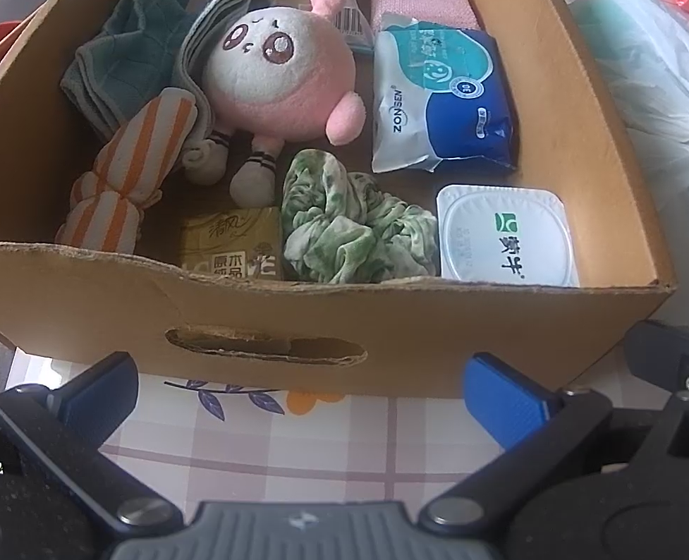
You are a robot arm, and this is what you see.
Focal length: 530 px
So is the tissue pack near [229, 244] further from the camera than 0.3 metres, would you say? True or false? false
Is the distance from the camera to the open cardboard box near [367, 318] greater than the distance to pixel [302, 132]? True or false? false
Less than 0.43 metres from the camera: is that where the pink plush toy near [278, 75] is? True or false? true
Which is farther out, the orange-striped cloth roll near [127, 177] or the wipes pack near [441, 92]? wipes pack
